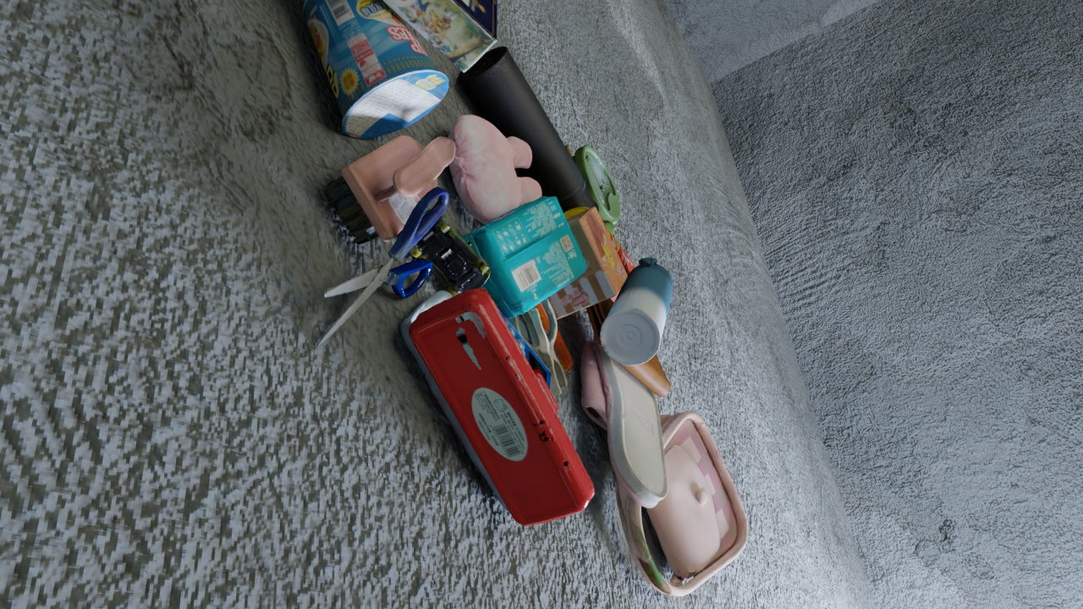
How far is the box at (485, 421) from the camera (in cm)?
64.8
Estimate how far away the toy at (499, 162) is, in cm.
84.4
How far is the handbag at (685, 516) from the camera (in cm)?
93.2
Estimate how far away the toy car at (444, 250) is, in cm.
69.2
